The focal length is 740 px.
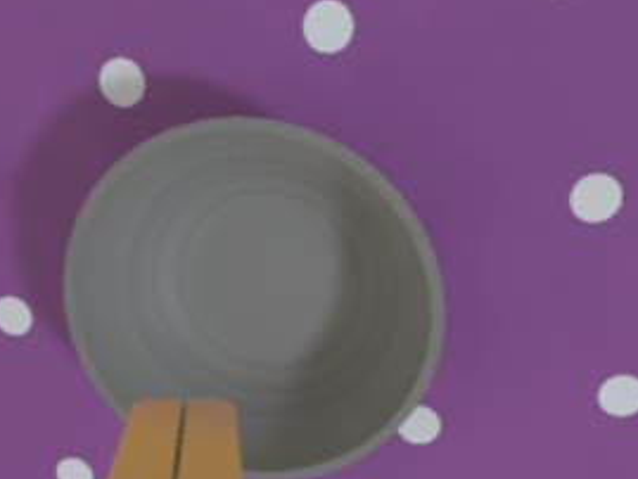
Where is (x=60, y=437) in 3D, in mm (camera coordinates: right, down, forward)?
(-82, 63, 227)

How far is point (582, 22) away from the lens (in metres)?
0.177

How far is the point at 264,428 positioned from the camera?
197 mm

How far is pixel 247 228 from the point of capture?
19.6 cm

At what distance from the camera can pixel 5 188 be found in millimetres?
207

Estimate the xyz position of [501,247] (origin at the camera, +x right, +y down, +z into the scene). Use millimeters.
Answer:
(47, 3, 193)

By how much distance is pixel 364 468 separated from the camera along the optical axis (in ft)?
0.707

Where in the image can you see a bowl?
(257,290)

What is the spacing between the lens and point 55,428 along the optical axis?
0.226 m

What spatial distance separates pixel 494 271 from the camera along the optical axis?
0.639 ft

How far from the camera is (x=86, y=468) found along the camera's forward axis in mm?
229
